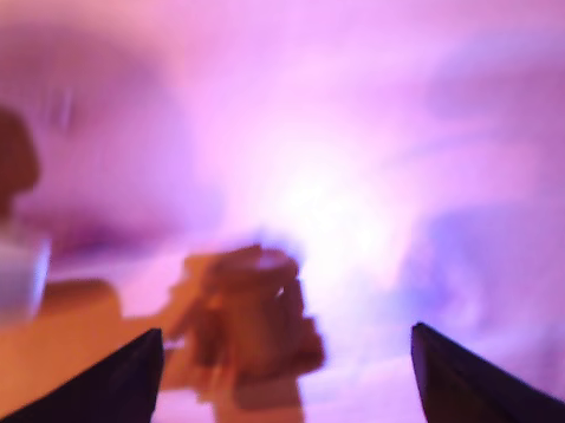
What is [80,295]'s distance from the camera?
14.4 cm

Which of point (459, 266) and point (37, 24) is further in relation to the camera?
point (459, 266)

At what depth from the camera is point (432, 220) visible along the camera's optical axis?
6.50 inches

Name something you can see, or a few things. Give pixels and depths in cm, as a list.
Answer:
- brown capsule (247, 331): 15.5 cm

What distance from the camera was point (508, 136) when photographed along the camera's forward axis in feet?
0.555

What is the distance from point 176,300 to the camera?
5.90 inches

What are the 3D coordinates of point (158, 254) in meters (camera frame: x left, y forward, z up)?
(0.035, 0.148, -0.012)

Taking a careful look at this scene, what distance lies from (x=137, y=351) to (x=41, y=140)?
0.213 ft

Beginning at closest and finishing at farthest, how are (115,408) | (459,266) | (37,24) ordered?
(115,408), (37,24), (459,266)

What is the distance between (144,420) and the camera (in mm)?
111

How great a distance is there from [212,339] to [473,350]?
8.3cm

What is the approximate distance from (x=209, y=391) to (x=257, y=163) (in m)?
0.068

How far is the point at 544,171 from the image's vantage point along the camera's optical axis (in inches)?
6.78

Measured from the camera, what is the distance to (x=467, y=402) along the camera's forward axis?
0.096 meters

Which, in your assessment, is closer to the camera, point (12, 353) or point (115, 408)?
point (115, 408)

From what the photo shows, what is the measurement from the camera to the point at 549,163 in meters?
0.173

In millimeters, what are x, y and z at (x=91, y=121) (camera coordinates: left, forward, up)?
(51, 143, 24)

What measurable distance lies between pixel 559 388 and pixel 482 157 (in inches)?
3.17
